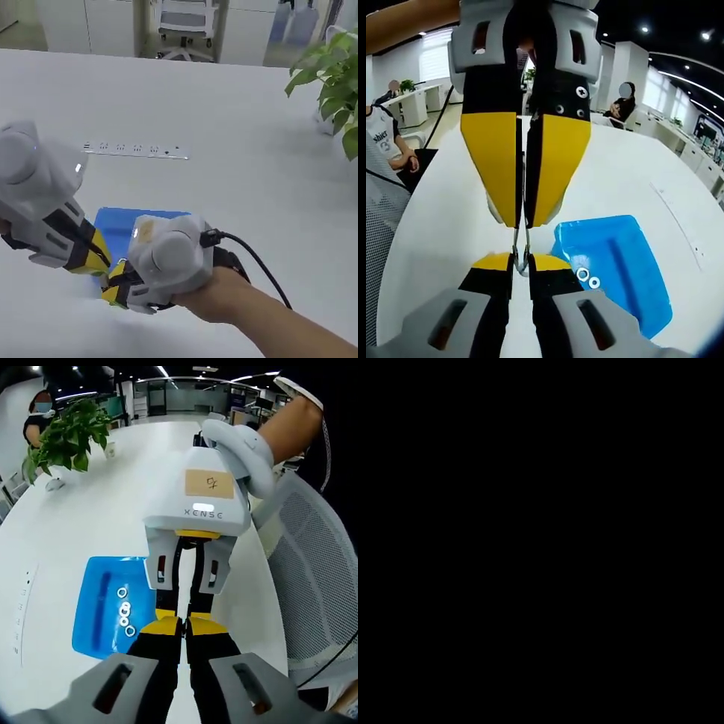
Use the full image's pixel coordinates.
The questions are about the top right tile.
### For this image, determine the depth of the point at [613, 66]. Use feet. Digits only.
10.5

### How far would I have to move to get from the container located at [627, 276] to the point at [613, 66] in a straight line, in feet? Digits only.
15.6

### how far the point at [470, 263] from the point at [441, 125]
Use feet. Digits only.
10.0

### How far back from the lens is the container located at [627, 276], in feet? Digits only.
0.6

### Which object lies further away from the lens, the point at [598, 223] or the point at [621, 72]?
point at [621, 72]

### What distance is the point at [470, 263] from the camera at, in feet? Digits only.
0.5

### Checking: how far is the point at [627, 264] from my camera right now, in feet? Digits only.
0.6

